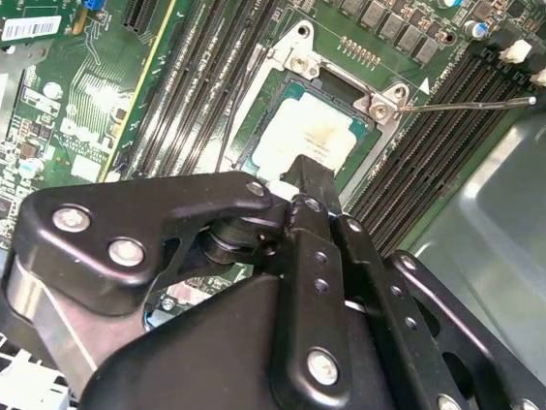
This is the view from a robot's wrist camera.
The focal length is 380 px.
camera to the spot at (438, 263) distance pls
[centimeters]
20.8 centimeters
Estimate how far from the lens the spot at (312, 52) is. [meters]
0.179 meters
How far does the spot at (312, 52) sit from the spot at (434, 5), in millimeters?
59 millimeters
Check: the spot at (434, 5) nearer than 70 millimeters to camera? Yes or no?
no
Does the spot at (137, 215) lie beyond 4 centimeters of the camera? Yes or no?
yes
